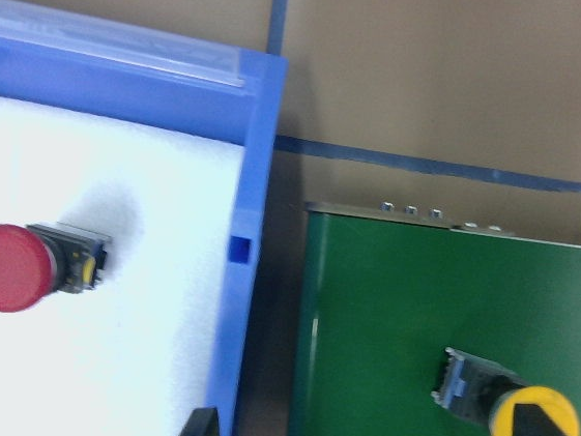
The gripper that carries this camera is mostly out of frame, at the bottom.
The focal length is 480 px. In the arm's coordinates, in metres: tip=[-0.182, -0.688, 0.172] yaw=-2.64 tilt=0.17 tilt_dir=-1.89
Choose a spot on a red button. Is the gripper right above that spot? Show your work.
Red button: at (22, 265)
Going straight down, the gripper lands at: (325, 352)
Error right in the image ≈ -0.134 m
Error up in the image ≈ 0.053 m
Image right, in the arm's axes = (cos(yaw), sin(yaw)) = (cos(-2.64), sin(-2.64)) = (-0.877, -0.481)
Image up, in the arm's axes = (-sin(yaw), cos(yaw)) = (0.481, -0.877)
Move = error right * image right + error up * image up = -0.134 * (-0.877, -0.481) + 0.053 * (0.481, -0.877) = (0.143, 0.018) m
Goal = tip + move = (-0.182, -0.688) + (0.143, 0.018) = (-0.039, -0.670) m
Distance to move = sqrt(0.143^2 + 0.018^2) = 0.144 m
Lined up (within 0.02 m)? 0.144 >= 0.02, so no
